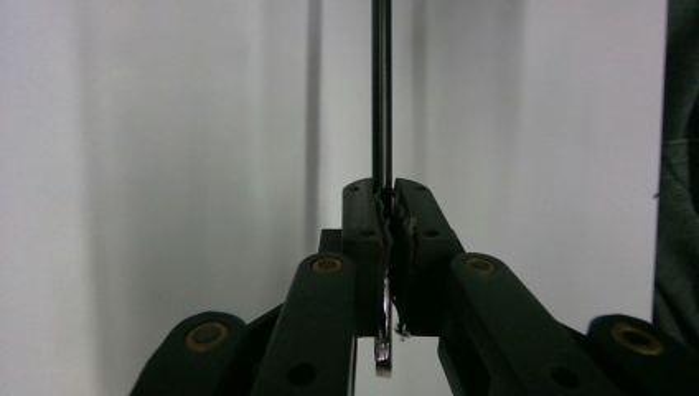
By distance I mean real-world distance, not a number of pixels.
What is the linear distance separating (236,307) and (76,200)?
0.292 feet

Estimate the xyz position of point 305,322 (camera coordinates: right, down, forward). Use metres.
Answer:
(-0.007, 0.020, 0.057)

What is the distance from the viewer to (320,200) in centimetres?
17.1

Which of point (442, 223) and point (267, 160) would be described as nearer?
point (442, 223)

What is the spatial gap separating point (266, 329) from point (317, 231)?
107mm

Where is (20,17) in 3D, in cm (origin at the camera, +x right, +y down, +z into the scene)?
(-14.4, -7.9, 15.6)

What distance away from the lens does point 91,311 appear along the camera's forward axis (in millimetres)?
169

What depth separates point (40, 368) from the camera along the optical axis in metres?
0.170

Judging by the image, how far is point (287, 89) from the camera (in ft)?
0.544

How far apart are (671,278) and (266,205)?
238mm

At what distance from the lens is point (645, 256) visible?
183mm

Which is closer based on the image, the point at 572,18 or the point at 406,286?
the point at 406,286

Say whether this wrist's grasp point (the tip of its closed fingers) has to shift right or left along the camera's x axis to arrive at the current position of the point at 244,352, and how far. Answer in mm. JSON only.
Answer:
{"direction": "left", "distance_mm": 26}

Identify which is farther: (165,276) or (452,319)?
(165,276)

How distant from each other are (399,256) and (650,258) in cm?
17.5

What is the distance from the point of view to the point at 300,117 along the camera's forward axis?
167 millimetres

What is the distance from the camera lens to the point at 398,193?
10.0 centimetres

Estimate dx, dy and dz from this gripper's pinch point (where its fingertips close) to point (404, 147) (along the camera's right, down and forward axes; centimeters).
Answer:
(1.7, -3.2, 5.8)

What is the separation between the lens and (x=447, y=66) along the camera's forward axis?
0.169 m

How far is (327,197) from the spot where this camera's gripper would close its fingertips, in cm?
6.2

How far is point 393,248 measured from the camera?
0.090 metres

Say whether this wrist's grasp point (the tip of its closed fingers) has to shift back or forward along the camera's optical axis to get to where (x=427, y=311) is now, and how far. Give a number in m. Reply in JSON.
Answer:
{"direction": "back", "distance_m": 0.034}

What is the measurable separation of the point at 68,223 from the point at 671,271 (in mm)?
326

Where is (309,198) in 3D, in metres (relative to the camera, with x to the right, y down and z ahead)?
(-0.019, 0.000, 0.171)

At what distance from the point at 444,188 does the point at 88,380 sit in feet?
0.644
